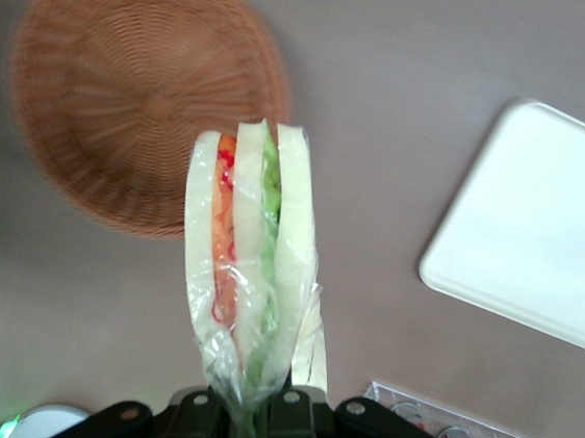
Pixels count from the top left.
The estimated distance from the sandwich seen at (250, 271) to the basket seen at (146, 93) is 39.7cm.
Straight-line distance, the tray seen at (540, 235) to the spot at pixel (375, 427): 51.5cm.
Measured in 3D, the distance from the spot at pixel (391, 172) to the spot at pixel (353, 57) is 14.4cm.
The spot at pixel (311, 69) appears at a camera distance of 46.0cm.
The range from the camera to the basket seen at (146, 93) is 46.1cm.
